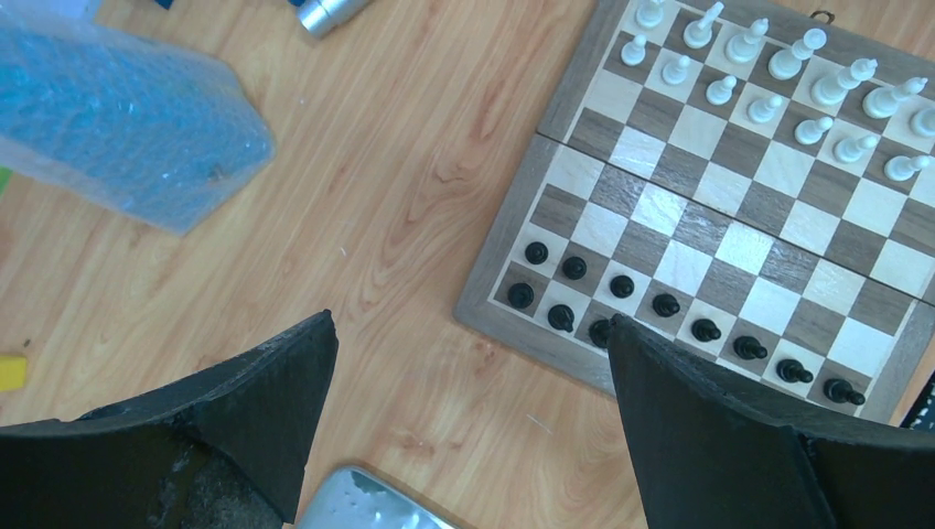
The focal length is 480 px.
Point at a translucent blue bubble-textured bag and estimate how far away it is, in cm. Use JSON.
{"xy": [135, 127], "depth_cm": 27.1}
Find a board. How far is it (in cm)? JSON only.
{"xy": [673, 192], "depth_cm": 32.3}
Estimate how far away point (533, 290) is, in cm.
33.2
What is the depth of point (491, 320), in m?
0.336
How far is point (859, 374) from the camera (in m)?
0.307
